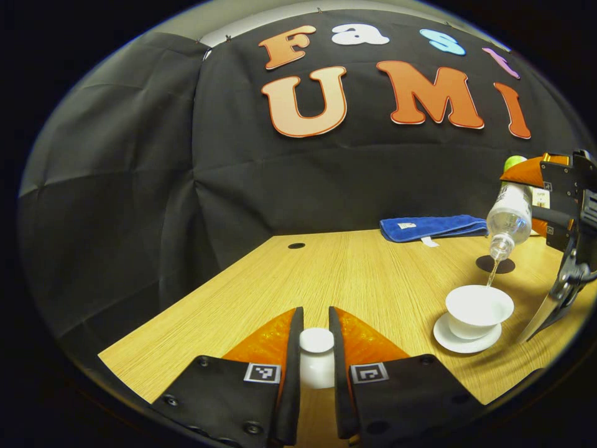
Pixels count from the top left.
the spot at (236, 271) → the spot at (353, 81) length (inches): 30.9
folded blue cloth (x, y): (431, 227)
